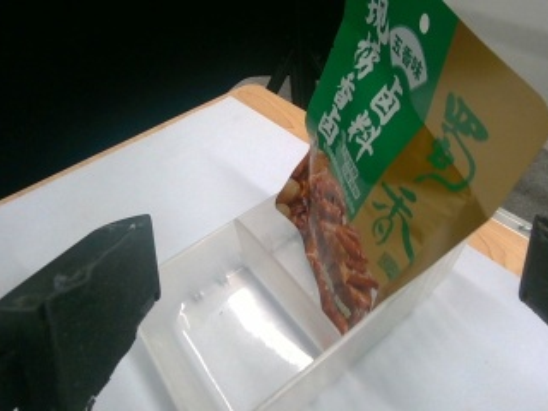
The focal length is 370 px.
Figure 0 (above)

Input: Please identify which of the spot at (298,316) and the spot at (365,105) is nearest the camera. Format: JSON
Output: {"result": "spot at (365,105)"}
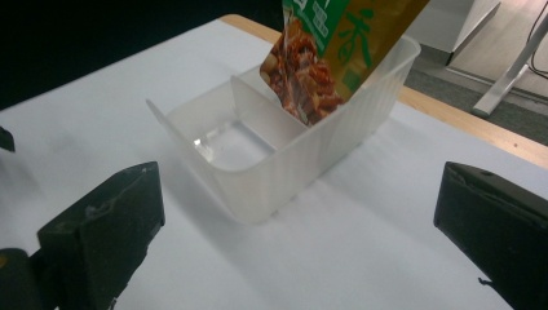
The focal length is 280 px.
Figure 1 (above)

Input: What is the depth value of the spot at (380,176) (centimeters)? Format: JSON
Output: {"result_cm": 27.7}
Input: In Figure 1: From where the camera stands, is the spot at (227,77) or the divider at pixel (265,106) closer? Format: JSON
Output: {"result": "divider at pixel (265,106)"}
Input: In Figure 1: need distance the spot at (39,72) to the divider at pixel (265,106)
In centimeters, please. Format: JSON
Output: {"result_cm": 88.0}
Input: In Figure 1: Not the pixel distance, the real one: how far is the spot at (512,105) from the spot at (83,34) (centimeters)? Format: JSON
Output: {"result_cm": 173.3}
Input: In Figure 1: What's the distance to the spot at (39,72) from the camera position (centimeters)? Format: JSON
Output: {"result_cm": 81.2}
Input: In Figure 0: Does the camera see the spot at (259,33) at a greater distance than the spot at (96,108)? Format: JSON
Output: {"result": true}
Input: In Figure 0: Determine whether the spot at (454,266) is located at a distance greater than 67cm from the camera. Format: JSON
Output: {"result": false}
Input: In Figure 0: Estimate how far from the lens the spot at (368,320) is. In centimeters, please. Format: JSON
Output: {"result_cm": 19.8}
